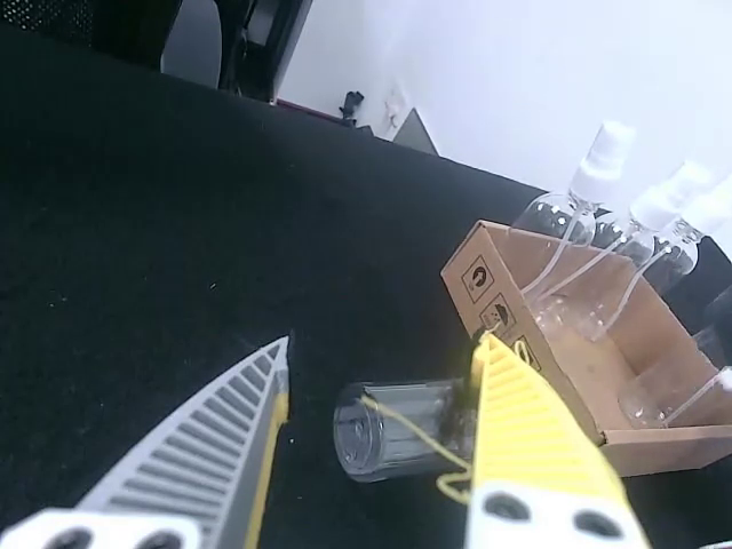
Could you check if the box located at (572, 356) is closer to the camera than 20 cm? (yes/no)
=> no
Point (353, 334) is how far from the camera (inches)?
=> 12.0 in
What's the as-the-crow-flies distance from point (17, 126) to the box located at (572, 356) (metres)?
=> 0.393 m
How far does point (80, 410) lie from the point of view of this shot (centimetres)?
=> 21.1 cm
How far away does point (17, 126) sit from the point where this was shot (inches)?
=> 12.1 in
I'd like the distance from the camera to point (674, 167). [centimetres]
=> 77.0 cm
